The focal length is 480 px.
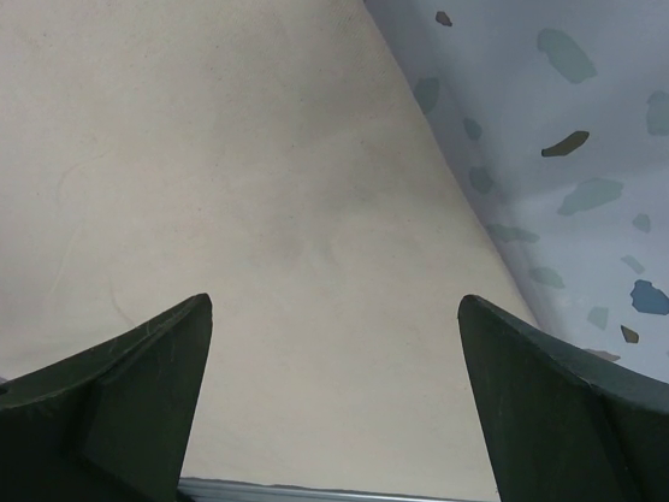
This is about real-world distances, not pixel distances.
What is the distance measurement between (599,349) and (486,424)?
0.372ft

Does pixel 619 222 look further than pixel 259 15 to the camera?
Yes

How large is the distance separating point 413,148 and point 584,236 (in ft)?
0.232

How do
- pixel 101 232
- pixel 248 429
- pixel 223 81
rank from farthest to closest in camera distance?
pixel 248 429 → pixel 101 232 → pixel 223 81

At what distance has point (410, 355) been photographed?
24.2 centimetres

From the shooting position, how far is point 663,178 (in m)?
0.143

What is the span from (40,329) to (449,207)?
1.043 ft

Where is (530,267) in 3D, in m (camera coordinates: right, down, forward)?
(0.076, 0.007, 0.183)

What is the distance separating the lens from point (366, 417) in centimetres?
30.5

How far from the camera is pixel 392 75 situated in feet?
0.451

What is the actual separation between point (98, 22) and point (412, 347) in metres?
0.189

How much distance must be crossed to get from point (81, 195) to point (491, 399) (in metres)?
0.199

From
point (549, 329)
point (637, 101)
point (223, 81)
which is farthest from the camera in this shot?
point (549, 329)

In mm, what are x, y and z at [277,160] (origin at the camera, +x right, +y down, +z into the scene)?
(-21, -33, 175)

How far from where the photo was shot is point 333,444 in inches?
13.75

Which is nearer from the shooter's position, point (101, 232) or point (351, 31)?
point (351, 31)

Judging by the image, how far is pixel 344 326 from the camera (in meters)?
0.239

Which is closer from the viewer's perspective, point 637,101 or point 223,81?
point 637,101

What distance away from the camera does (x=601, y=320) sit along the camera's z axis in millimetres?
192

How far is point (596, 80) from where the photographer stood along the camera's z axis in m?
0.129

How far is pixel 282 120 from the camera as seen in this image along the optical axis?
16.2 cm

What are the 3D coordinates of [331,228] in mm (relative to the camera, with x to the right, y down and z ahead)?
(-1, -9, 192)

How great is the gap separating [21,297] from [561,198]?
0.329 meters
